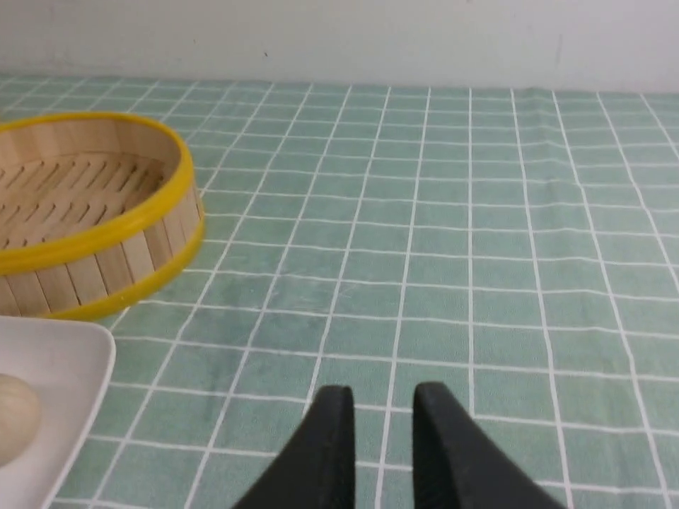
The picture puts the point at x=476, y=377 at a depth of 39 centimetres.
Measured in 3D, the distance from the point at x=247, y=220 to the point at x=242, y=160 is 11 centimetres.
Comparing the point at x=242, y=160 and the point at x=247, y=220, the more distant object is the point at x=242, y=160.
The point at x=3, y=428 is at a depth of 33 centimetres.
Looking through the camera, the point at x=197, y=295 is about 47 centimetres away.
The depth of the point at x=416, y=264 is 49 centimetres.
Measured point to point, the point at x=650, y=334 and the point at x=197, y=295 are 31 centimetres apart.
